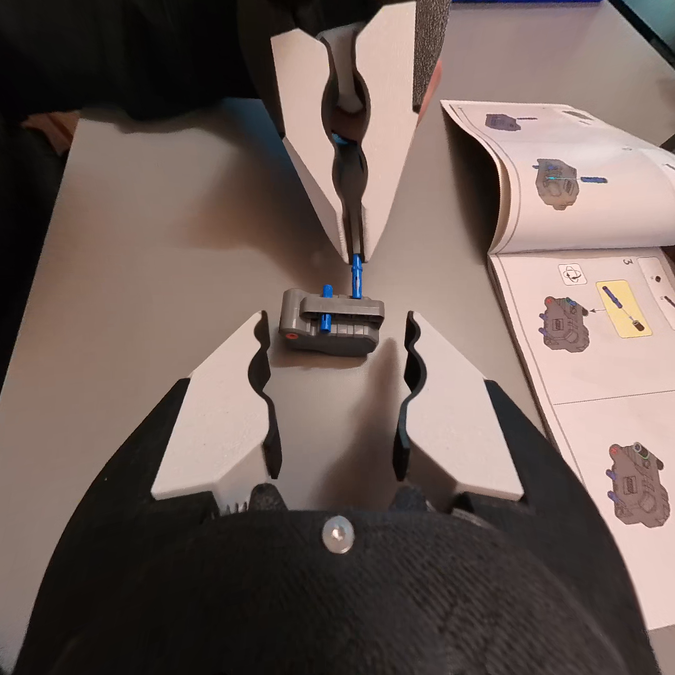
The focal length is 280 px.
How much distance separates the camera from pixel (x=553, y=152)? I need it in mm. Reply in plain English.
The estimated depth of pixel (x=553, y=152) from the camera is 188 millimeters.
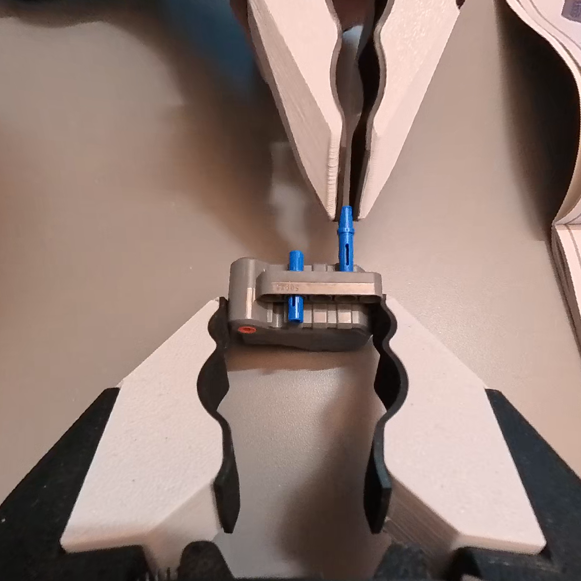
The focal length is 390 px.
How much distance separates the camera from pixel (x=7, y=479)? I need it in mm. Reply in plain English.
The estimated depth of pixel (x=7, y=479) from the camera is 135 millimeters.
